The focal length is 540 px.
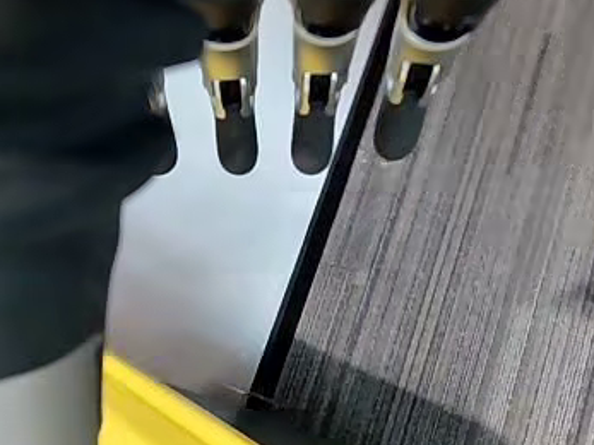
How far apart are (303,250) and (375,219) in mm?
108

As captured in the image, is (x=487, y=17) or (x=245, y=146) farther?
(x=487, y=17)

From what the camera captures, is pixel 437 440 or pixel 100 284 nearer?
pixel 100 284

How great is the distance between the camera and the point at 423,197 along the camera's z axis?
0.745 m

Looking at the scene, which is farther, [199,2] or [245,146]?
[245,146]

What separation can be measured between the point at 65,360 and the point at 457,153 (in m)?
0.733

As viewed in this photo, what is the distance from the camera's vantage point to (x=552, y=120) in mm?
714

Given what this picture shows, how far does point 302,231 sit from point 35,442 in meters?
0.730

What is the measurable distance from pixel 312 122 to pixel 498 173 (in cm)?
58.4

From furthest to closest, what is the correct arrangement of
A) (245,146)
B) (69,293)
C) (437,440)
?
(437,440), (245,146), (69,293)

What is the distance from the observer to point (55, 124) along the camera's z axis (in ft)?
0.155

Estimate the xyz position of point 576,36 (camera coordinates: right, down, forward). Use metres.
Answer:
(0.334, -0.223, 0.742)

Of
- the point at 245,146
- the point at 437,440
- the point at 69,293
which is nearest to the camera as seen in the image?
the point at 69,293

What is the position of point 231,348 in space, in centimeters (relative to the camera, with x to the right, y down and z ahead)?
(-8.2, 16.1, 67.4)

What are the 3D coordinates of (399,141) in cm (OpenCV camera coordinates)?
(3.1, -2.5, 17.9)

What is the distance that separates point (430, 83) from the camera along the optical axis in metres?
0.159

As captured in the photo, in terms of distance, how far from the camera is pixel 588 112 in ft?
2.297

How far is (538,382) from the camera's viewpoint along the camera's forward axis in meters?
0.605

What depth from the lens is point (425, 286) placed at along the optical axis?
694 mm

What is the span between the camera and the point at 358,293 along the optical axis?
72.7cm

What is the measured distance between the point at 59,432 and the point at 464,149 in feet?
2.408

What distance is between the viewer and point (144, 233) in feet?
1.682
